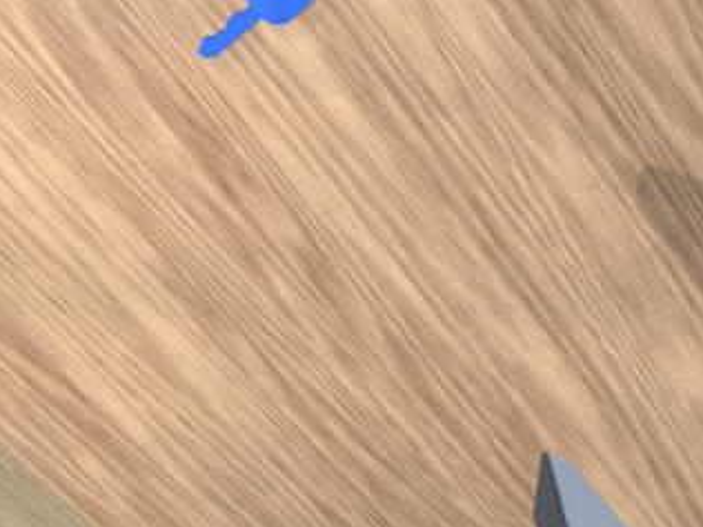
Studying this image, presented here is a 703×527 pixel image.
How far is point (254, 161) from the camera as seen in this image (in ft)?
1.25

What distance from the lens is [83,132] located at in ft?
1.23

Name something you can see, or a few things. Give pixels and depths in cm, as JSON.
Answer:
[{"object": "key", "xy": [265, 1], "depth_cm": 34.4}]

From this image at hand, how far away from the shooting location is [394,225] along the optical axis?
15.52 inches

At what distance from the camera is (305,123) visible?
37.1 centimetres

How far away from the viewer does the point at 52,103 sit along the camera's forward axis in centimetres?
36.7

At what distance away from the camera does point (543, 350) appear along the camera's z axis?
42.6cm

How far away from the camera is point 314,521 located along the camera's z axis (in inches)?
18.90
